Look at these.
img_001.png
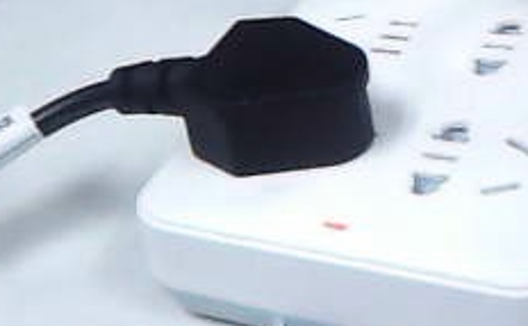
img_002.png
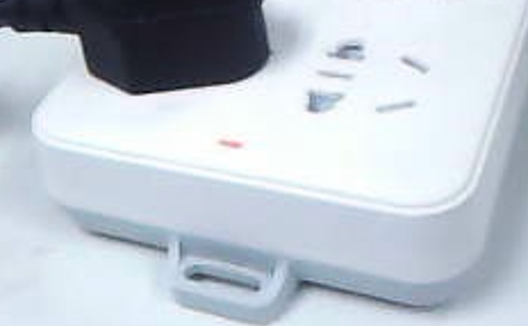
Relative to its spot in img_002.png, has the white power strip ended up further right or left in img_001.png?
Right.
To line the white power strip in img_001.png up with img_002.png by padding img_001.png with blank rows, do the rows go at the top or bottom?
Bottom.
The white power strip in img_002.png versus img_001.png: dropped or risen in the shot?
Risen.
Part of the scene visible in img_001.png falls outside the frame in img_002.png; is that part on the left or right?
Left.
